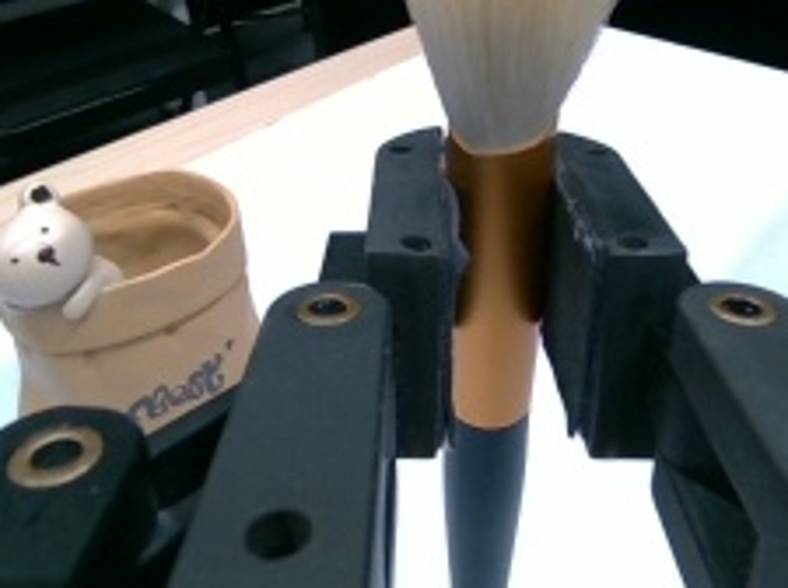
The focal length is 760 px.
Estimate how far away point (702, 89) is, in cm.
50.9
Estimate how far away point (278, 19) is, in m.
2.55
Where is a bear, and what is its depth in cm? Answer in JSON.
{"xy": [40, 267], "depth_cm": 19.5}
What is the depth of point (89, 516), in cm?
5.2
